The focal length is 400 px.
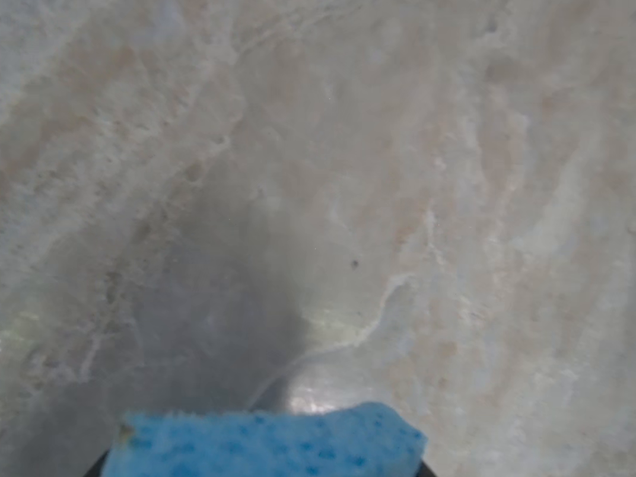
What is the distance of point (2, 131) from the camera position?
7.9 cm

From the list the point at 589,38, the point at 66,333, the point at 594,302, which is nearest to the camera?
the point at 66,333

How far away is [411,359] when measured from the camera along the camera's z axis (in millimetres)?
136

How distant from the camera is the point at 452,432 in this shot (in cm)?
14.9

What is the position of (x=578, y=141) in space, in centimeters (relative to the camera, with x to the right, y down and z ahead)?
(8.5, -3.0, 14.8)

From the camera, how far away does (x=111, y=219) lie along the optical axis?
92 mm

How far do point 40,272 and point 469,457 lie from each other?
0.154m

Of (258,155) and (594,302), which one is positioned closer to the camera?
(258,155)

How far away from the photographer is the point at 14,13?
0.253 ft

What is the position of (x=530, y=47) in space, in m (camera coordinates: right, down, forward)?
(0.063, -0.054, 0.133)

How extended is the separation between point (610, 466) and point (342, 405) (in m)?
0.134

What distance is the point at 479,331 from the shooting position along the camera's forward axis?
14.6 cm

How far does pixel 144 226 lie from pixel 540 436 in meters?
0.164

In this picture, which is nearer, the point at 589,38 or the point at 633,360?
the point at 589,38

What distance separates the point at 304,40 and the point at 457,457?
0.141 metres

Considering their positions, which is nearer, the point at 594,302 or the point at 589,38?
the point at 589,38

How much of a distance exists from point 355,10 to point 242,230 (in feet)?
0.203

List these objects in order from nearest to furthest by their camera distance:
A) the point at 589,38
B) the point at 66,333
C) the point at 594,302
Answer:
the point at 66,333 < the point at 589,38 < the point at 594,302

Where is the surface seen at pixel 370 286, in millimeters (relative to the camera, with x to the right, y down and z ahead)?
(15, 14, 125)

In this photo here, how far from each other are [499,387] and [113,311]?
5.28 inches

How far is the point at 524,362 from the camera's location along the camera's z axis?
6.17 inches

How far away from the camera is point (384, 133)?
11.8cm

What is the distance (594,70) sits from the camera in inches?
5.69
